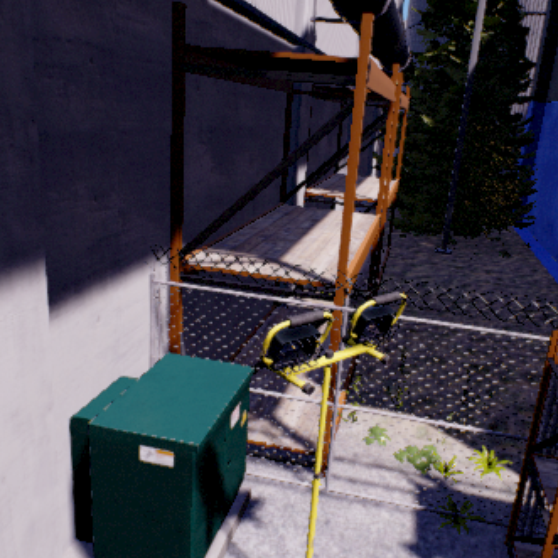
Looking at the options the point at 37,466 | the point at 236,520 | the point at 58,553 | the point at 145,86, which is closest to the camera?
the point at 37,466

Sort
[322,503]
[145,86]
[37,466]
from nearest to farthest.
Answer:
[37,466]
[145,86]
[322,503]

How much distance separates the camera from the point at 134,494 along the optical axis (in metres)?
4.25

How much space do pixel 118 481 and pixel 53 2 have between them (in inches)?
135

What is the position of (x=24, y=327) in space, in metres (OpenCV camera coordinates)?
(-1.59, 0.31, 3.56)

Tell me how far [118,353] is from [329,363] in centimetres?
241

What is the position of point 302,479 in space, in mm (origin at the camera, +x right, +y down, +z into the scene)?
(289, 2233, 6057)

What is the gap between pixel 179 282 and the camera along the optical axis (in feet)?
19.7

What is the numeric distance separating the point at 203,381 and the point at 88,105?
2.44 metres

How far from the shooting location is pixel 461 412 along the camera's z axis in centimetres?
758

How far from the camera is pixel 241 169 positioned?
25.7 ft

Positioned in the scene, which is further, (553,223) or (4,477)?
(553,223)

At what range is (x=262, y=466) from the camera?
5.92 m

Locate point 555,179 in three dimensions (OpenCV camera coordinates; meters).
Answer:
(9.57, -3.44, 17.82)

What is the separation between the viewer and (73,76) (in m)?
3.98

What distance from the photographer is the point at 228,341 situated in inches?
330

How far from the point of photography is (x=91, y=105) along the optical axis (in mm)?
4237

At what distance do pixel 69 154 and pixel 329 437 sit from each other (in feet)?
13.0

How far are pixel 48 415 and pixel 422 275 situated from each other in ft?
38.0

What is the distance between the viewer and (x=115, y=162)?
4.67m

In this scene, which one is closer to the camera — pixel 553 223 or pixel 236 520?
pixel 236 520

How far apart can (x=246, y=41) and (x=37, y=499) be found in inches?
234
